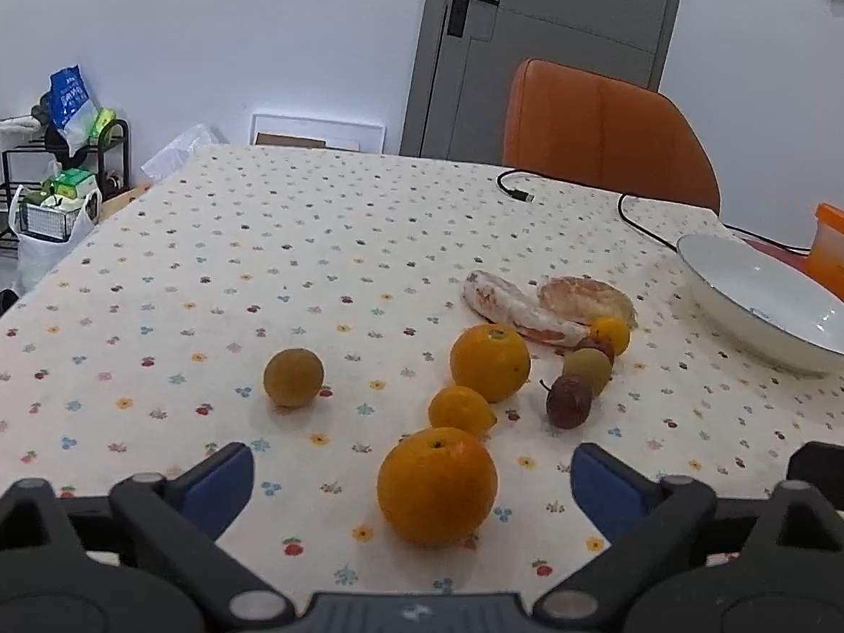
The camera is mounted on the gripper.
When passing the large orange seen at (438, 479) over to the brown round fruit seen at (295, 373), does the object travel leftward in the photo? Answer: Yes
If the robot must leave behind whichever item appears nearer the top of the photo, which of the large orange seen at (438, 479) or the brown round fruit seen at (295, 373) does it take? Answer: The large orange
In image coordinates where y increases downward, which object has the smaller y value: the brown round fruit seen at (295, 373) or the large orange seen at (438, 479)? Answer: The brown round fruit
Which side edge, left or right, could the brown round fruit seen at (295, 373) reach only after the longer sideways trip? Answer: Right
